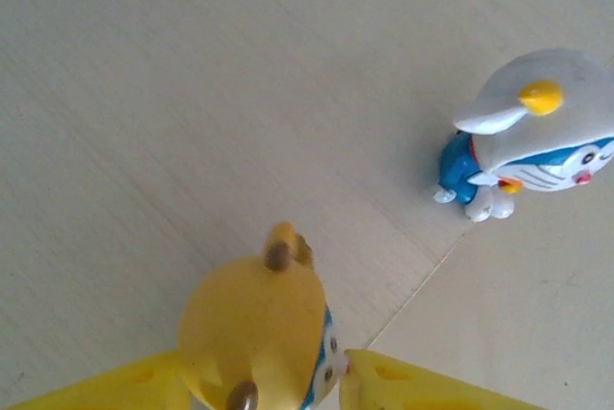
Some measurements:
How far forward is the figurine at pixel (549, 120), measured from the fingertips along where the gripper points in cm?
1.5 cm
By how much, and which way, is the figurine at pixel (549, 120) off to the side of the gripper?
A. left by 5.2 cm B. right by 5.2 cm
B
how far to strafe and how far to raise or lower to aim at the yellow-capped toy at pixel (263, 358)
(Unit: cm)
left by 0.0 cm, up by 1.3 cm
